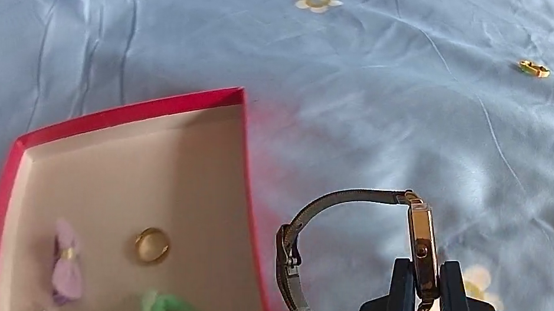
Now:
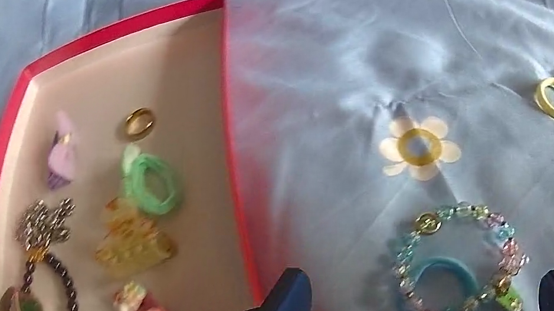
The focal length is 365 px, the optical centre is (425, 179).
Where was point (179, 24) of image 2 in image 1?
[191, 116]
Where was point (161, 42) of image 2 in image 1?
[171, 134]
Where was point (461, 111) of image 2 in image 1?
[502, 257]
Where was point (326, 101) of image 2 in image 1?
[363, 245]
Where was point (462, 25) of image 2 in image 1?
[502, 144]
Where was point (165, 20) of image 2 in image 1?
[175, 111]
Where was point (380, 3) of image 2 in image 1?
[416, 113]
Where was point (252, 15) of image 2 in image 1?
[272, 115]
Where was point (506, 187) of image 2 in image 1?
out of view
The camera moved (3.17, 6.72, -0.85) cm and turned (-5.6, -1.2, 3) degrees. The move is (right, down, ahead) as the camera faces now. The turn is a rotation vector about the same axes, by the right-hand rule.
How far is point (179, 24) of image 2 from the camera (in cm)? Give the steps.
Same point in image 1: (191, 116)
Lens distortion: too large to triangulate
Depth ≈ 22.0 cm
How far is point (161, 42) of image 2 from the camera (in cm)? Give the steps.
Same point in image 1: (171, 134)
Lens distortion: too large to triangulate
Depth ≈ 21.8 cm
